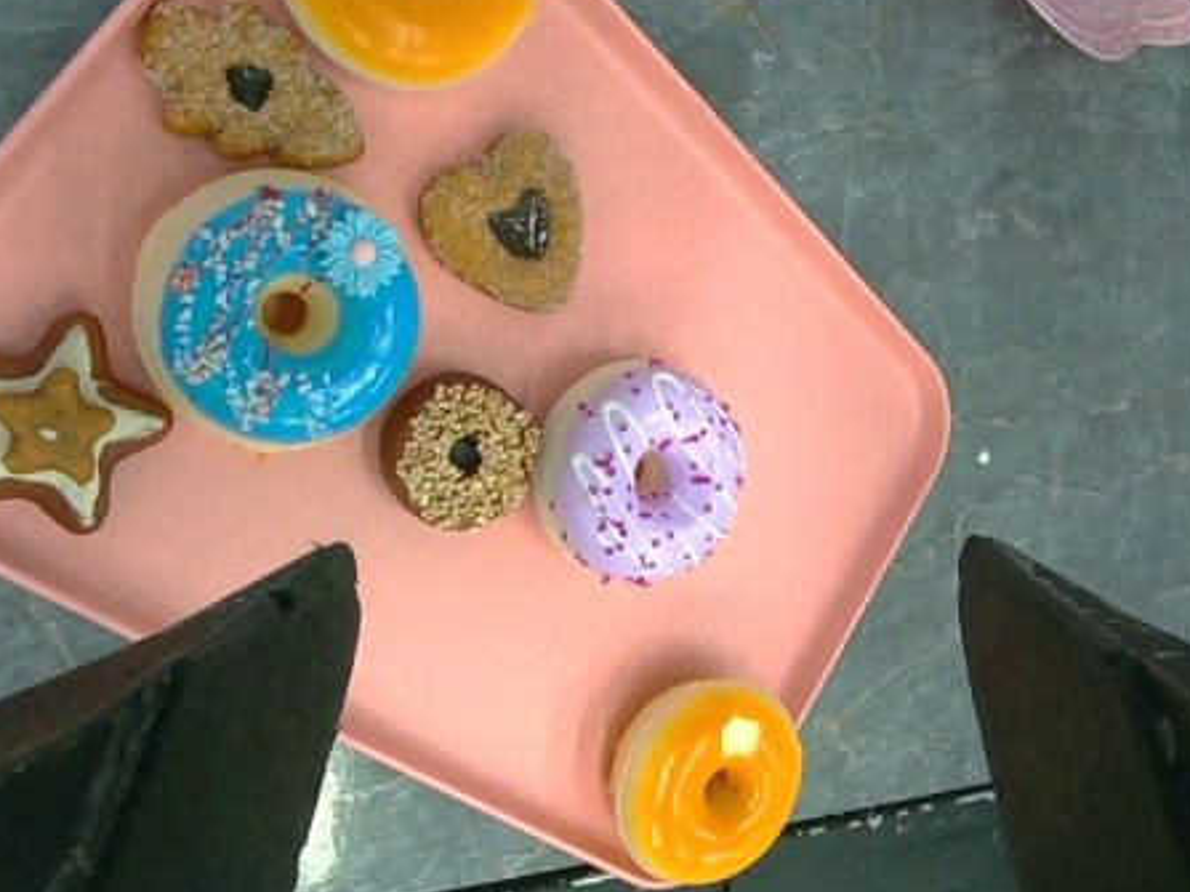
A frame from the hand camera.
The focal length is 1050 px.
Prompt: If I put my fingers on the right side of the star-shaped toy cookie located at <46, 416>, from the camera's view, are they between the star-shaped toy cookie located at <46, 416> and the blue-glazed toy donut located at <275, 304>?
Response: Yes.

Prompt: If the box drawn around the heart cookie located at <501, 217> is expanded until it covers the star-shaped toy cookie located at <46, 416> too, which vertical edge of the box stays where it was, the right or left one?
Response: Right.

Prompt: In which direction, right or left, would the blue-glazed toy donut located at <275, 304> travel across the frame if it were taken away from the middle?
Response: Left.

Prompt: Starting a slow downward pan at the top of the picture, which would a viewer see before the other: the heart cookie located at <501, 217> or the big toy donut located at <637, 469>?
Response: The heart cookie.

